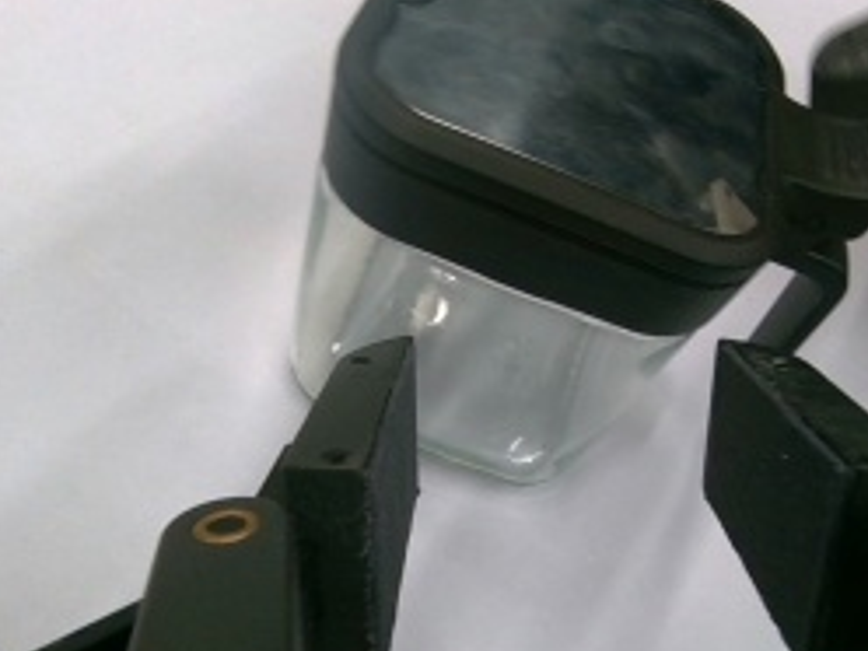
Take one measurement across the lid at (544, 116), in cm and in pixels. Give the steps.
True size ≈ 7.2 cm
Opposite edges: (346, 47), (775, 197)
Apparent size = √((775 - 346)² + (197 - 47)²) = 454 px
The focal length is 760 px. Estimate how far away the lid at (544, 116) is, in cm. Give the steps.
Depth = focal length · true size / apparent size = 760 · 7.2 / 454 = 12.1 cm
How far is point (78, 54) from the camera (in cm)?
20.8
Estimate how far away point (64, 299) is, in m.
0.169
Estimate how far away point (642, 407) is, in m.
0.203
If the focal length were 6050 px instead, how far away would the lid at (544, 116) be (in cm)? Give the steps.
Depth = focal length · true size / apparent size = 6050 · 7.2 / 454 = 95.9 cm
